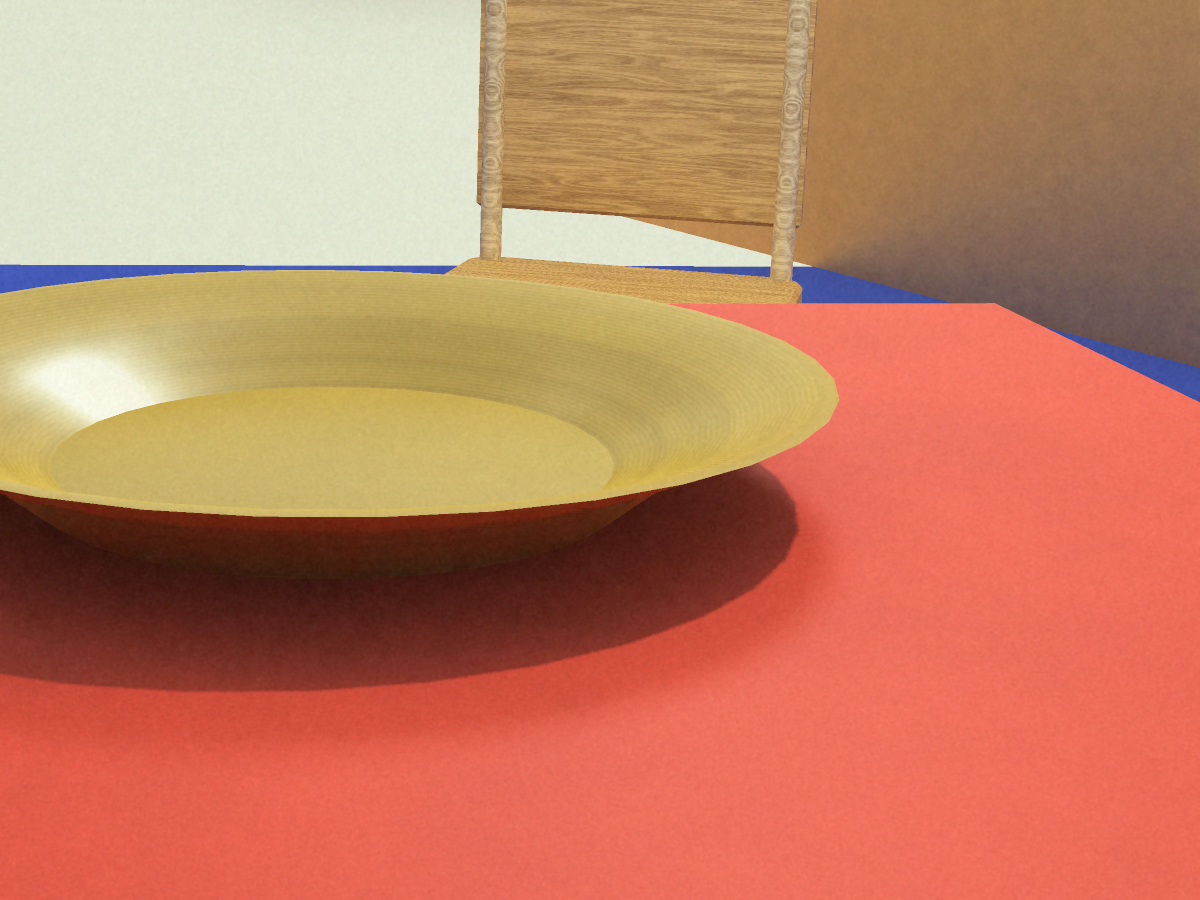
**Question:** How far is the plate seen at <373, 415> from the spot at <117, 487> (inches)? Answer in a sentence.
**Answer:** It's about 2.3 inches.

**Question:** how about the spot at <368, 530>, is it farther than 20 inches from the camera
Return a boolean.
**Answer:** False

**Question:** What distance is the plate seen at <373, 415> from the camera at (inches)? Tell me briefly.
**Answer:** 12.5 inches.

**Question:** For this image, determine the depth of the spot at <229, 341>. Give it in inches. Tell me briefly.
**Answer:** Looks like 13.4 inches.

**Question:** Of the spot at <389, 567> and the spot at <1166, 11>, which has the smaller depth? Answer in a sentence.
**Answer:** The spot at <389, 567> is closer to the camera.

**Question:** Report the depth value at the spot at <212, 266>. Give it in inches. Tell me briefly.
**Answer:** Looks like 185.1 inches.

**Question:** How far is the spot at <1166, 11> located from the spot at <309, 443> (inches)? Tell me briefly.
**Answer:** Approximately 158.4 inches.

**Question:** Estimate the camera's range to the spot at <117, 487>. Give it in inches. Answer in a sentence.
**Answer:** It's 10.7 inches away.

